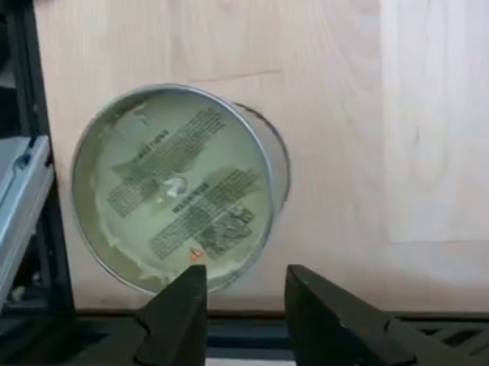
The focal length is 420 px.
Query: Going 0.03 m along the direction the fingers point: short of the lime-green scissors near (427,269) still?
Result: not in this picture
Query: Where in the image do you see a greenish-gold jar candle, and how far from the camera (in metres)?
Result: (173,207), 0.160 m
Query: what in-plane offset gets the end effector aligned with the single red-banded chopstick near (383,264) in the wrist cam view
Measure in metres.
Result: not in this picture
